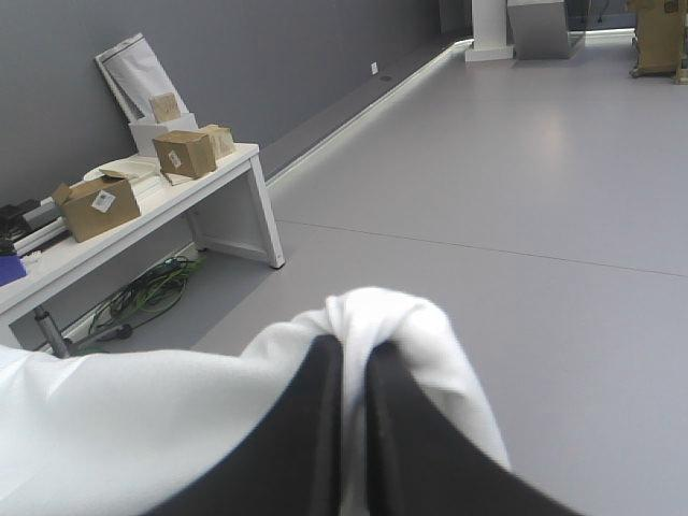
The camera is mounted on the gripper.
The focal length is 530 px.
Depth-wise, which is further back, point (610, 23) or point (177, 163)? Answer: point (610, 23)
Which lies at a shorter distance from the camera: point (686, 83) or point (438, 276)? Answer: point (438, 276)
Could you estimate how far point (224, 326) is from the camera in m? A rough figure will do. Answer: 2.2
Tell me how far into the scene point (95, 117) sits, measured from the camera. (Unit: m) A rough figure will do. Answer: 2.5
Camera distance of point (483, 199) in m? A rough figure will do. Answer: 2.7
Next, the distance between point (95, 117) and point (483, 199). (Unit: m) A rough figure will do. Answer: 1.9
